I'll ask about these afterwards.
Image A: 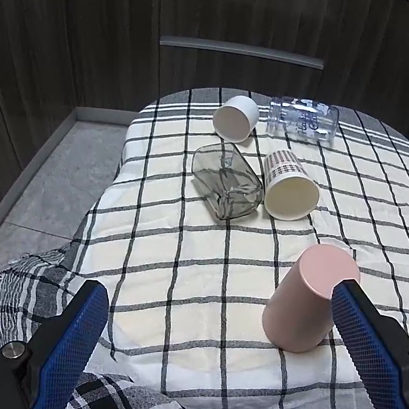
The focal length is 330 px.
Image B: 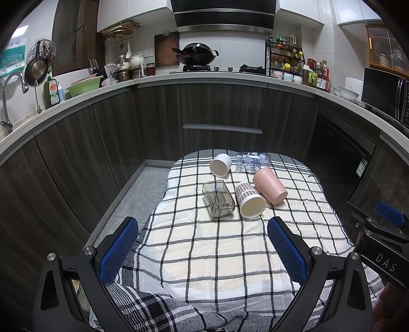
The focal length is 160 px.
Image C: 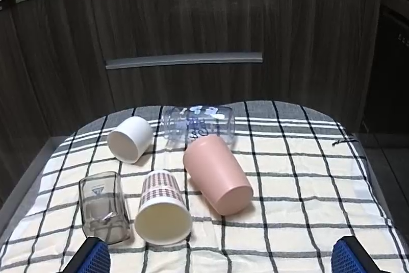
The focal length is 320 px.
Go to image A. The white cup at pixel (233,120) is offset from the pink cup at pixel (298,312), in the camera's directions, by 4.5 cm left, 22.7 cm up and 26.3 cm forward.
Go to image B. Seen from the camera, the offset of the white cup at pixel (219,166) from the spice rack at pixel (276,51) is 58.5 cm left, 104.3 cm down and 41.6 cm back.
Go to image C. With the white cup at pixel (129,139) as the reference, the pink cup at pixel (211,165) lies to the right in the picture.
